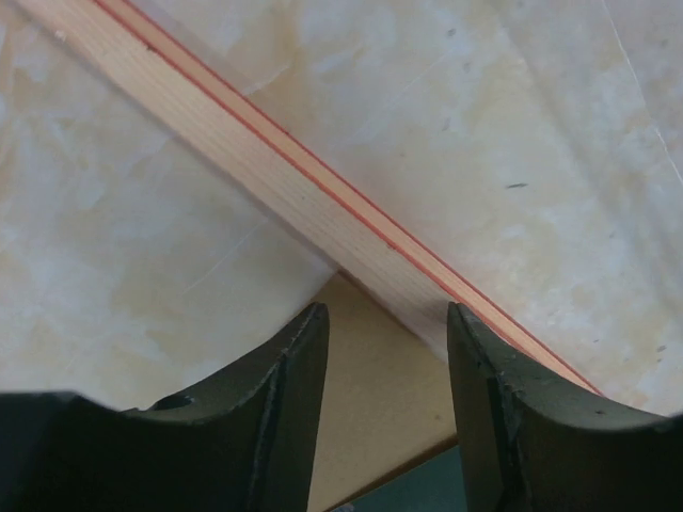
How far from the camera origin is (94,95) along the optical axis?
169 millimetres

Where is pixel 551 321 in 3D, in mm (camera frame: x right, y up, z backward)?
(79, -25, -166)

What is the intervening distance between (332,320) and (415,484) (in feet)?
0.251

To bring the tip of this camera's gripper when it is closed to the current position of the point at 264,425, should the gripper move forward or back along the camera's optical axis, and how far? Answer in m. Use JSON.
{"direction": "back", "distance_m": 0.073}

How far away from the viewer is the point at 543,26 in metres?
0.147

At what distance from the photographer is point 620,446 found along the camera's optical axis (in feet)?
0.136

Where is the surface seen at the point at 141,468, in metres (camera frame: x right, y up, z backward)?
(-0.019, -0.021, -0.046)

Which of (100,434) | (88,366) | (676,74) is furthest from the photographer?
(88,366)

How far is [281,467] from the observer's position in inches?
3.45

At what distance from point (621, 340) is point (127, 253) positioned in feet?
0.619

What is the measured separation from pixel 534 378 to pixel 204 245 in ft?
0.421

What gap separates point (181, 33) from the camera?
16.1 cm

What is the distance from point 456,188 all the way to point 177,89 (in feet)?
0.336

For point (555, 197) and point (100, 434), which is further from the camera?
point (555, 197)

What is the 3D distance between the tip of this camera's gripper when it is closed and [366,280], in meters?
0.025

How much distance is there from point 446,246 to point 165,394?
0.124 meters

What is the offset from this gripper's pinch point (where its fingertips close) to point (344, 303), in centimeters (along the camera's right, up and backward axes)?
(-1.3, 0.2, -2.5)

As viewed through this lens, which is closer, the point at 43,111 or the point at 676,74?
the point at 676,74

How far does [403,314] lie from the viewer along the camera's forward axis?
172 mm

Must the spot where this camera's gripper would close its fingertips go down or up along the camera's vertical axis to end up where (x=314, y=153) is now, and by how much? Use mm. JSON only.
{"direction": "up", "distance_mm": 55}

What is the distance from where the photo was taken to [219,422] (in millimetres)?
58

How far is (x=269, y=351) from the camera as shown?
0.104 m

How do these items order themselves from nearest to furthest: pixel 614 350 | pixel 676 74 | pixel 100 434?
pixel 100 434
pixel 676 74
pixel 614 350

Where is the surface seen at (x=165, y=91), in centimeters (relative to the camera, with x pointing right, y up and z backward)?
(-6.0, 5.7, -16.5)

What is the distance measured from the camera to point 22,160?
177 mm

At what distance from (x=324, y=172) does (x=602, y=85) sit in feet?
0.328
